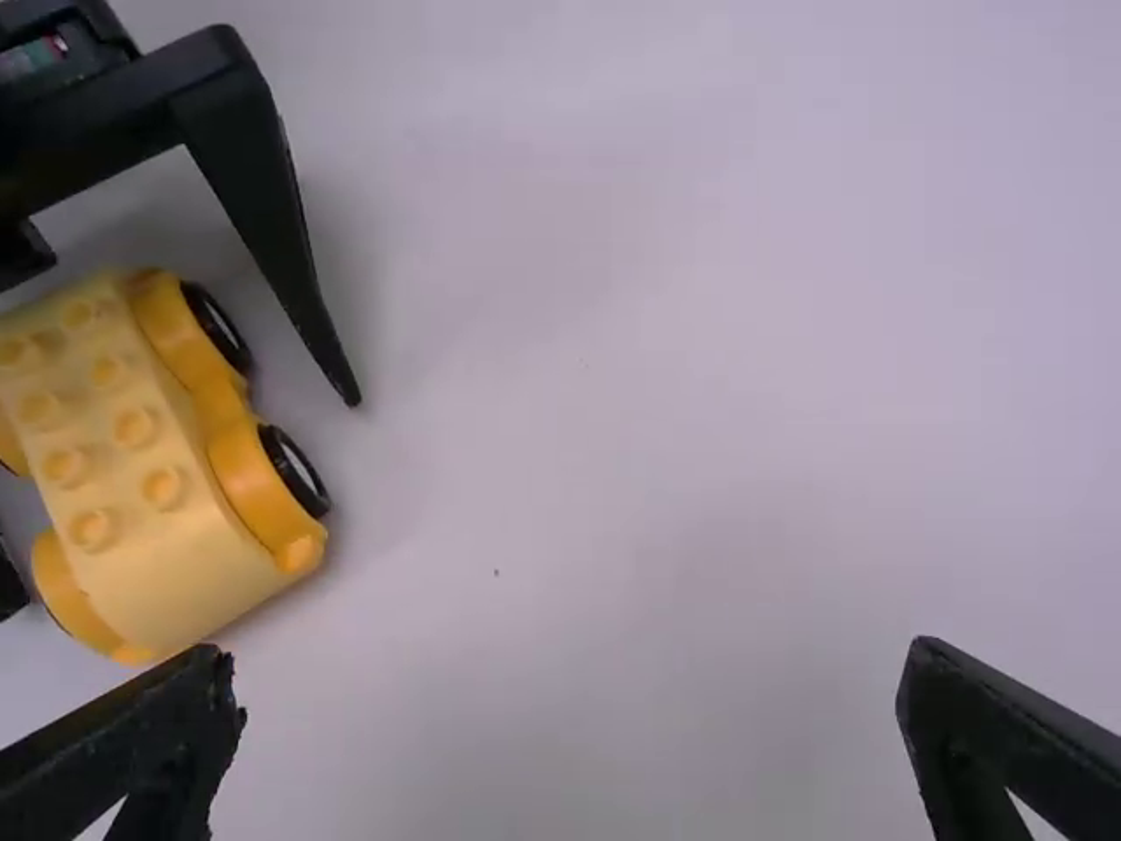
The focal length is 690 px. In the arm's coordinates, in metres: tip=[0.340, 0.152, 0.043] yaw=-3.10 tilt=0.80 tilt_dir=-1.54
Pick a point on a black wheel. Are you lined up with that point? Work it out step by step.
Black wheel: pixel (293, 468)
Where the gripper would land if lowered vertically: (565, 677)
Offset right in the image ≈ -0.064 m
Offset up in the image ≈ 0.047 m
Image right, in the arm's axes = (cos(yaw), sin(yaw)) = (cos(-3.10), sin(-3.10)) = (-0.999, -0.042)
Image up, in the arm's axes = (-sin(yaw), cos(yaw)) = (0.042, -0.999)
Move = offset right · image right + offset up · image up = -0.064 · (-0.999, -0.042) + 0.047 · (0.042, -0.999) = (0.066, -0.044) m
Target = tip + move = (0.340, 0.152) + (0.066, -0.044) = (0.406, 0.108) m
Length of the move = √(0.066² + (-0.044)²) = 0.079 m
Lined up (within 0.02 m)? 0.079 ≥ 0.02, so no
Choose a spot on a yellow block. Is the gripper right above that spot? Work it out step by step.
Yellow block: pixel (153, 556)
Where the gripper would land if lowered vertically: (565, 677)
Offset right in the image ≈ -0.086 m
Offset up in the image ≈ 0.024 m
Image right, in the arm's axes = (cos(yaw), sin(yaw)) = (cos(-3.10), sin(-3.10)) = (-0.999, -0.042)
Image up, in the arm's axes = (-sin(yaw), cos(yaw)) = (0.042, -0.999)
Move = offset right · image right + offset up · image up = -0.086 · (-0.999, -0.042) + 0.024 · (0.042, -0.999) = (0.087, -0.020) m
Target = tip + move = (0.340, 0.152) + (0.087, -0.020) = (0.427, 0.132) m
Length of the move = √(0.087² + (-0.020)²) = 0.089 m
Lined up (within 0.02 m)? 0.089 ≥ 0.02, so no
